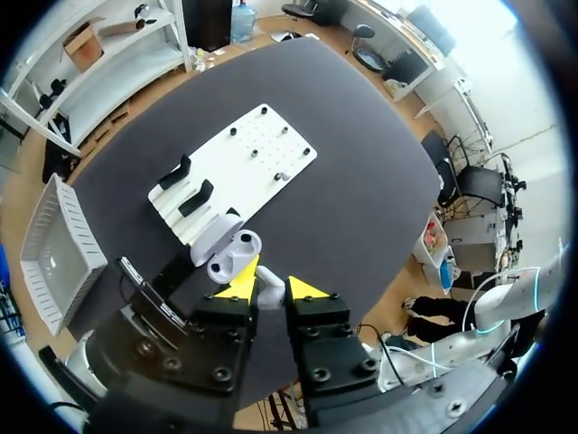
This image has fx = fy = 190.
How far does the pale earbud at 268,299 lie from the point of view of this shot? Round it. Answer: 10 cm
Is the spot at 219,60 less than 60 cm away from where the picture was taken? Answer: No
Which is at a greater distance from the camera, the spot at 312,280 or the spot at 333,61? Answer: The spot at 333,61
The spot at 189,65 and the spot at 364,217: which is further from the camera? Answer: The spot at 189,65
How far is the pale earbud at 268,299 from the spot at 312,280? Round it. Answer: 26 cm
